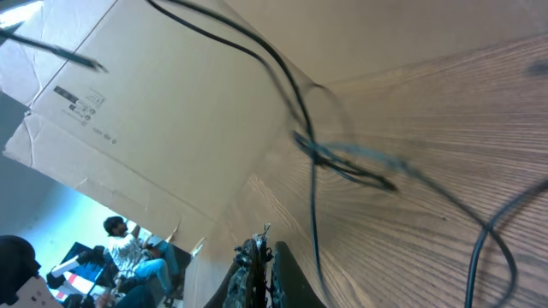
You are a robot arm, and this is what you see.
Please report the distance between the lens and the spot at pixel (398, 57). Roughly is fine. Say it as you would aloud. Fifty-five centimetres.
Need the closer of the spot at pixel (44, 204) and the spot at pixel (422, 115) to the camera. The spot at pixel (422, 115).
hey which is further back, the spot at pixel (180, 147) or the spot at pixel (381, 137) The spot at pixel (180, 147).
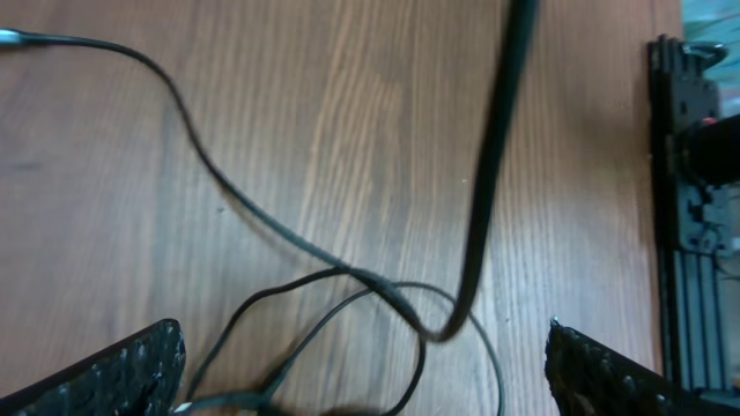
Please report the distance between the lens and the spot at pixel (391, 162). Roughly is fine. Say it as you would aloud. Thirty-three centimetres.
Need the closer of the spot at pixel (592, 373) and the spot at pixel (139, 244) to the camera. The spot at pixel (592, 373).
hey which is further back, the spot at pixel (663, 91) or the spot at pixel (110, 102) The spot at pixel (663, 91).
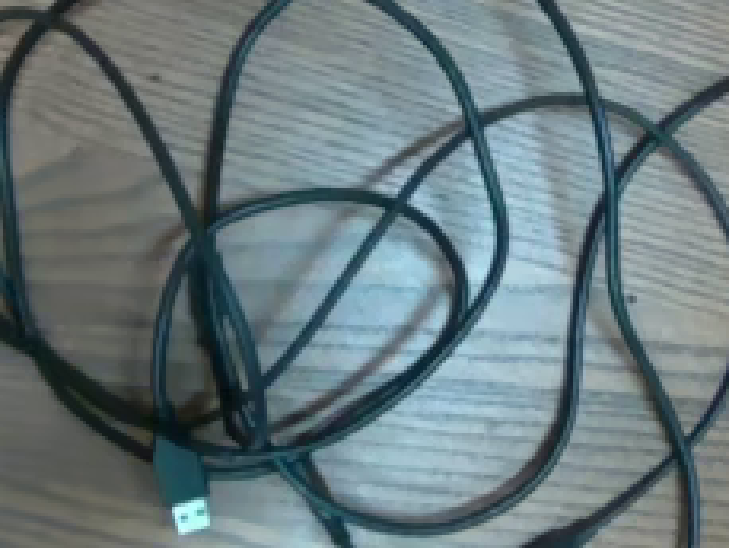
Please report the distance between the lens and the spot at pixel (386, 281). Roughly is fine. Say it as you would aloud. Thirty-nine centimetres.
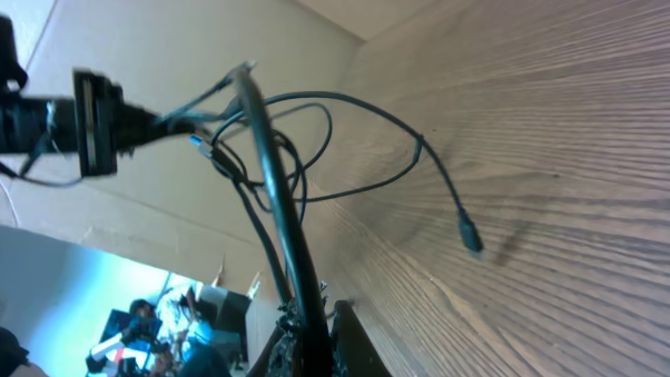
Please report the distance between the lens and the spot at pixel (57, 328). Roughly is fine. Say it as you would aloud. Three hundred four centimetres.
